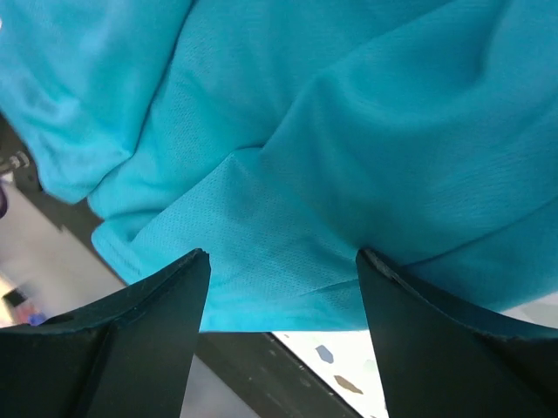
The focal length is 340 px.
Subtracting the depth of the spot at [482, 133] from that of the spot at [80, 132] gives 0.10m.
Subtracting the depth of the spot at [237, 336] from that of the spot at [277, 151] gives -0.11m.
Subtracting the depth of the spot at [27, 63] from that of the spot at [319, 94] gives -0.08m.
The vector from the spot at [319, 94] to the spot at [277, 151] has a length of 0.03m.
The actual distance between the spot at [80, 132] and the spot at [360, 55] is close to 0.17m.
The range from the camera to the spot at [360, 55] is 0.10m.
